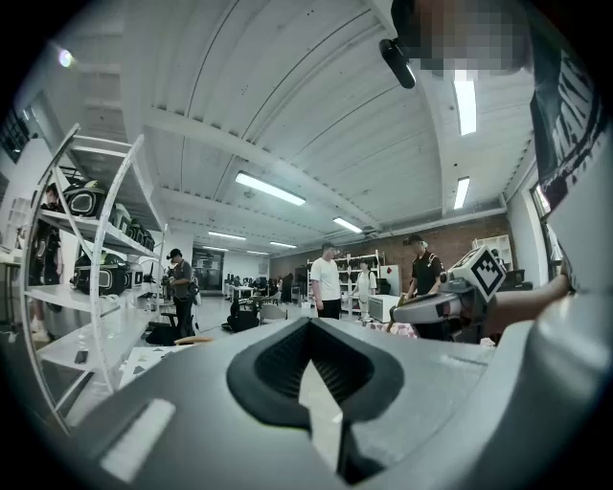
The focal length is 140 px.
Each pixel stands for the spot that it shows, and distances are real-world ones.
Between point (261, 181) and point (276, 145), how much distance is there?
0.52 m

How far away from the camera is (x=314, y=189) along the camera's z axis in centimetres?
238.2

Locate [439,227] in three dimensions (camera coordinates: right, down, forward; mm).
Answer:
(3644, -525, 3175)

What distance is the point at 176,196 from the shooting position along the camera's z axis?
7.732 ft

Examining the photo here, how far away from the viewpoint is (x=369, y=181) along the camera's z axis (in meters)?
2.36

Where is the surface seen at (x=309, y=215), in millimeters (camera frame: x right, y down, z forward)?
(57, -833, 3890)

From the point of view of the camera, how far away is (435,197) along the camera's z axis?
8.458 ft

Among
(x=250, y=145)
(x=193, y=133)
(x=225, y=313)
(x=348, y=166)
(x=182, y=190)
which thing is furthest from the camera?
(x=225, y=313)

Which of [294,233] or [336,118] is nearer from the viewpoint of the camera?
[336,118]

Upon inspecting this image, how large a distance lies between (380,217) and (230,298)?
19.798 feet

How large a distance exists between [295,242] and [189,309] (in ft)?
14.55

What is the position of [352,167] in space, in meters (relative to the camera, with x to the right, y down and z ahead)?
(0.712, -1.236, 2.057)

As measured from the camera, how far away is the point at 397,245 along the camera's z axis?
397.4cm

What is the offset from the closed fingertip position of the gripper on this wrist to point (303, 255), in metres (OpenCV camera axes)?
(-0.184, 0.288, 5.369)

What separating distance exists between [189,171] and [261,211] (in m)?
1.91

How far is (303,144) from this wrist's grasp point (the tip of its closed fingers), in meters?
2.07

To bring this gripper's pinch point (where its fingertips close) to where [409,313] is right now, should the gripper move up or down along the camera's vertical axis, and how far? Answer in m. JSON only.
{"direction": "down", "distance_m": 0.048}

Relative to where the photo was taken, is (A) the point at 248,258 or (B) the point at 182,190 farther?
(A) the point at 248,258

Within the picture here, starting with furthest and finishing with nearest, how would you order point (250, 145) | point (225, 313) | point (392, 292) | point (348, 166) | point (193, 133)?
1. point (225, 313)
2. point (392, 292)
3. point (348, 166)
4. point (250, 145)
5. point (193, 133)

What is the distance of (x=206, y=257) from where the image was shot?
4.95 metres

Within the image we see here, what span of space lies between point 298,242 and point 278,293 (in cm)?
224.1

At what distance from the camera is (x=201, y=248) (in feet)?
15.97

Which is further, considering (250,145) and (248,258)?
(248,258)

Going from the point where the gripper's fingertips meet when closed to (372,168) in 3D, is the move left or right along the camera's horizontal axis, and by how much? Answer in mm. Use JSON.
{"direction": "right", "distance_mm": 1026}

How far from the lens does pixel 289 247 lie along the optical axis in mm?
5576

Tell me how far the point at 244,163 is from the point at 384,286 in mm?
4000

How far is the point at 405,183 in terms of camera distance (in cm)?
229.2
